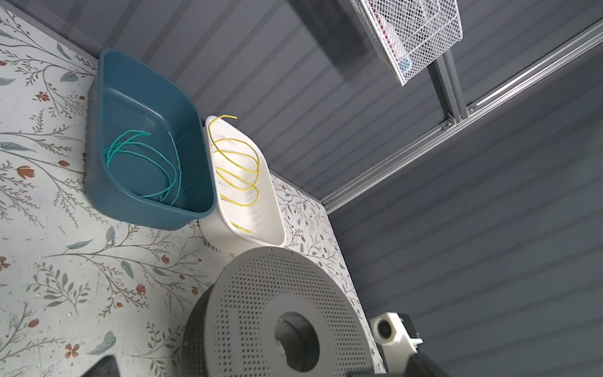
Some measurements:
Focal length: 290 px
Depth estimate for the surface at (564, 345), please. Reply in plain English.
The camera is separated from the surface at (564, 345) by 64.0 centimeters.
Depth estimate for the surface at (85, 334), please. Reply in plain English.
The camera is separated from the surface at (85, 334) by 24.0 centimeters.
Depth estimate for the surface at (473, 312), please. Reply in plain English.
The camera is separated from the surface at (473, 312) by 73.6 centimeters.
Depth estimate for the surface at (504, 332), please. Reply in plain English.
The camera is separated from the surface at (504, 332) by 69.4 centimeters.
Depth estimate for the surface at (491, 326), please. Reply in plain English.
The camera is separated from the surface at (491, 326) by 70.9 centimeters.
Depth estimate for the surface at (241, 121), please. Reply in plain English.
The camera is separated from the surface at (241, 121) by 67.5 centimeters.
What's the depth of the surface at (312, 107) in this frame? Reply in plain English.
In this image, the depth of the surface at (312, 107) is roughly 71.0 centimeters.
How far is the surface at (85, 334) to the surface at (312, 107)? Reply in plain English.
The surface at (312, 107) lies at a distance from the surface at (85, 334) of about 60.3 centimeters.
